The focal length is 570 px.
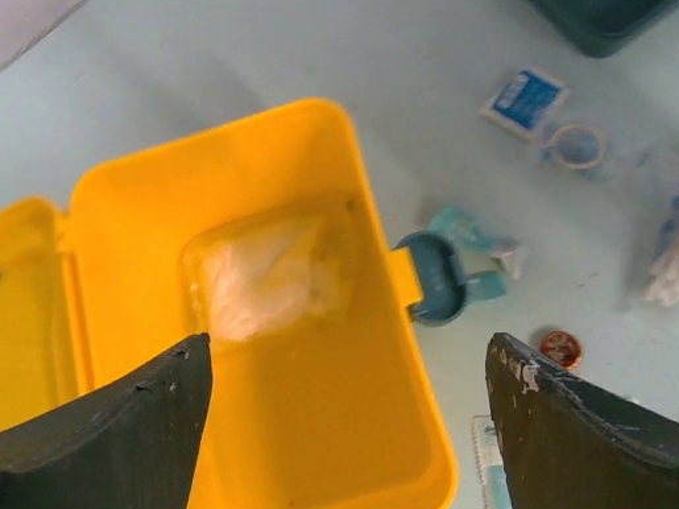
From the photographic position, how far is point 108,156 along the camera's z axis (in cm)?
45.9

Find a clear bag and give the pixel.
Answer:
(269, 269)

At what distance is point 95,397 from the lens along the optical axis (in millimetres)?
100

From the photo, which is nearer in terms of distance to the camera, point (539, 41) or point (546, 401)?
point (546, 401)

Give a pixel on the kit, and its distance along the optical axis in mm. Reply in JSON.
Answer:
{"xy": [305, 421], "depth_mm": 375}

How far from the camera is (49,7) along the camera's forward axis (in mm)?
496

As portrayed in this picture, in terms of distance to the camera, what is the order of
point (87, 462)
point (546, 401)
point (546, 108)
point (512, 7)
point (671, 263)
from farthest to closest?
point (512, 7), point (546, 108), point (671, 263), point (546, 401), point (87, 462)

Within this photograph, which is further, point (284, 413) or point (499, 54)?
point (499, 54)

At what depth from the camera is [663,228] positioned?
0.38 meters

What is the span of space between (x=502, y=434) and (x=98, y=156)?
421mm

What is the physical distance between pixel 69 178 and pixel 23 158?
0.05m

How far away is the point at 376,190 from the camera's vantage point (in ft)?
1.37

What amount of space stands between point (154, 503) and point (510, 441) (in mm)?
75

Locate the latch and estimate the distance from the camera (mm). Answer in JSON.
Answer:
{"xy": [404, 277], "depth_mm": 268}

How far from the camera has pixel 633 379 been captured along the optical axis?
13.96 inches

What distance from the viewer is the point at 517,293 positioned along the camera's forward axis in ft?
1.25

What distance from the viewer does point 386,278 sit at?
0.27 metres

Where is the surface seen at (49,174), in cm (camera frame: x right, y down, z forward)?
(-23.4, -6.4, 46.3)

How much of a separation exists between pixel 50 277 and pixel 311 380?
174 millimetres

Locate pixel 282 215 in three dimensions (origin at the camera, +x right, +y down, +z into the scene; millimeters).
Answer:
(-40, -27, 403)
